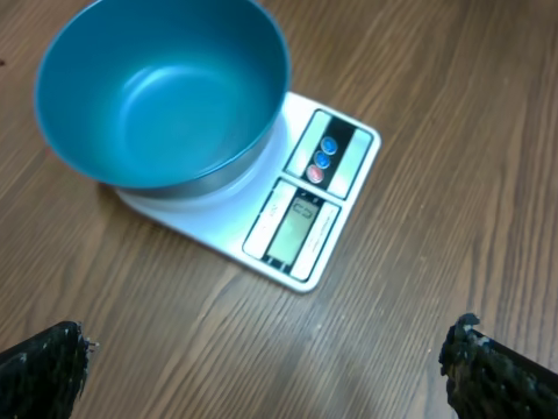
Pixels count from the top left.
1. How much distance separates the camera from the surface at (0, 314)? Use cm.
about 28.9 cm
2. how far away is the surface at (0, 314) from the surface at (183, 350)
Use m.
about 0.150 m
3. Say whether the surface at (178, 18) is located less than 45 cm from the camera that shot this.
yes
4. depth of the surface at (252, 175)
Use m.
about 0.297 m
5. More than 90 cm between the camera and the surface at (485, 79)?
no
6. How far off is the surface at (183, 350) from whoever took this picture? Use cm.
about 27.6 cm
